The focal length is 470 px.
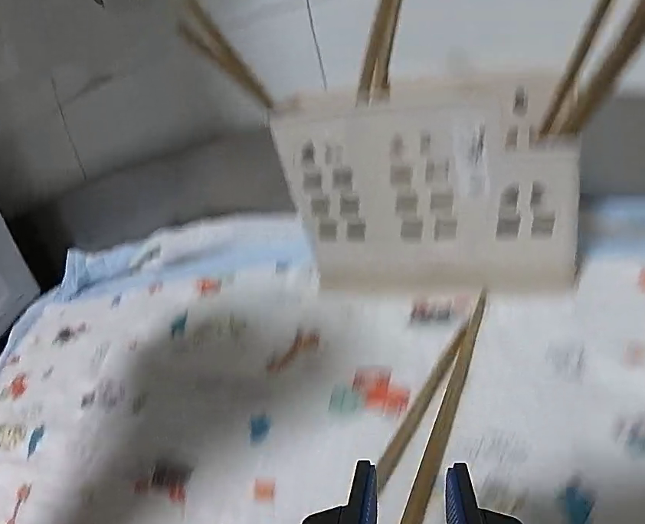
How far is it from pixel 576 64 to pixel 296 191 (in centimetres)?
19.8

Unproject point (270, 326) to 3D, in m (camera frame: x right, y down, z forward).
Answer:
(-0.039, 0.047, 0.346)

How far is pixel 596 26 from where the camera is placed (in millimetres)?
179

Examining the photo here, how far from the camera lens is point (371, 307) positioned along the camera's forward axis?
331 mm

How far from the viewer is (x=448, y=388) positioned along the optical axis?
0.240 m

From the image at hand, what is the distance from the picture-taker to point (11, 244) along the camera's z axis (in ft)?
1.730

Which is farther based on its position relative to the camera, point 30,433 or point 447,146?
point 30,433

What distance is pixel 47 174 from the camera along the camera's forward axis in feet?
1.849

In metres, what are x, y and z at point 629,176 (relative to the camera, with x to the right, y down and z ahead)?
(0.261, -0.088, 0.348)

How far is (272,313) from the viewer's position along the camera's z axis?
36.1cm

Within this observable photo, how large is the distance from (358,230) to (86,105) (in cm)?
39.4

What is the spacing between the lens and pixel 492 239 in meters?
0.285

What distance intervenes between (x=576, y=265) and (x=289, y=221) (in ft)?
0.859

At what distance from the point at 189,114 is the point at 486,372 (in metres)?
0.392

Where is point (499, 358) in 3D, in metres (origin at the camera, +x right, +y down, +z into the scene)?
(0.102, 0.054, 0.254)

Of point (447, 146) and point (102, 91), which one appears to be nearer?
point (447, 146)

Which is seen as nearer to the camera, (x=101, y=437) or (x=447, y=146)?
(x=447, y=146)

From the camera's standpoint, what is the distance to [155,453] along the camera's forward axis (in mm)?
264

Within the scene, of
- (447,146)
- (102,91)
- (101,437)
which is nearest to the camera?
(447,146)

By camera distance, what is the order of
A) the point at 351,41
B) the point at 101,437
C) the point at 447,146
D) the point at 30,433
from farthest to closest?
1. the point at 351,41
2. the point at 30,433
3. the point at 101,437
4. the point at 447,146

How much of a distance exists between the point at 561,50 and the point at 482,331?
25.8cm

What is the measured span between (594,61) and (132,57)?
0.446 m

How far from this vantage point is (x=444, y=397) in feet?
0.772
